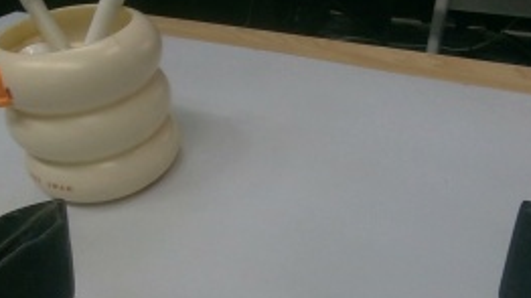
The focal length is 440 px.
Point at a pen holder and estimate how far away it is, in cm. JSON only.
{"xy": [82, 96], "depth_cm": 23.1}
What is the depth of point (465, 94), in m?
0.349
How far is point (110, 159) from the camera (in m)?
0.261
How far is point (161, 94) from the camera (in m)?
0.269
